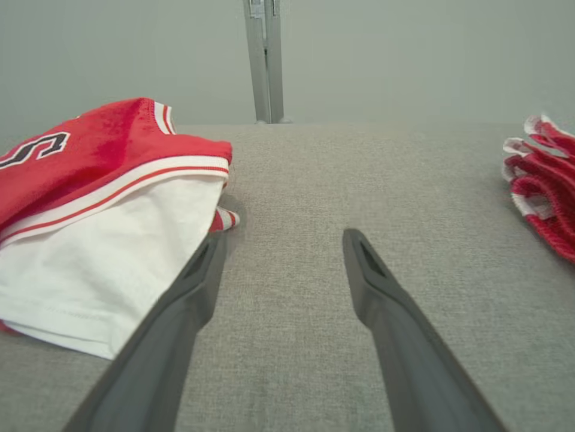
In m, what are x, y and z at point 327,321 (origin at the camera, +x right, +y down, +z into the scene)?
(0.024, 0.064, 0.180)

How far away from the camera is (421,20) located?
0.58 meters

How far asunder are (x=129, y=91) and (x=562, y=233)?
770 millimetres

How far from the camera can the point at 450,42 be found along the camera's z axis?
608mm

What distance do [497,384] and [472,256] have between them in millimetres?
88

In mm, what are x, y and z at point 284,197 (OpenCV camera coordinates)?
(-3, -17, 265)

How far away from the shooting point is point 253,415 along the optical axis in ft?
0.48

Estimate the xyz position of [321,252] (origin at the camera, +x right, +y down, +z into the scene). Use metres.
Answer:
(0.024, 0.027, 0.217)

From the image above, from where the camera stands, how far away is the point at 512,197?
24.8 centimetres

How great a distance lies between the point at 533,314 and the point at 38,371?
0.972ft

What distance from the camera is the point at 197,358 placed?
0.538 feet

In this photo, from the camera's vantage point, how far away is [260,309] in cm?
18.6

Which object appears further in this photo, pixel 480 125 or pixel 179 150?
pixel 480 125

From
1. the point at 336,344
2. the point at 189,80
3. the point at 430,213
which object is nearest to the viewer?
the point at 336,344

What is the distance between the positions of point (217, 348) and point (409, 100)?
0.70m

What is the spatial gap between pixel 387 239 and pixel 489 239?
7.7 centimetres

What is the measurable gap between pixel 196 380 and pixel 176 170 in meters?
0.13

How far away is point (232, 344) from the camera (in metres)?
0.17

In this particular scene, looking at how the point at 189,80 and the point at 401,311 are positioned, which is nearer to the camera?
the point at 401,311

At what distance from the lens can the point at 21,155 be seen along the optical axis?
199 mm

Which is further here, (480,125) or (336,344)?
(480,125)

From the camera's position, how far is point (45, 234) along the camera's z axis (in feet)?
0.61

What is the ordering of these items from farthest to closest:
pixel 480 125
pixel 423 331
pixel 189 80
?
pixel 189 80, pixel 480 125, pixel 423 331
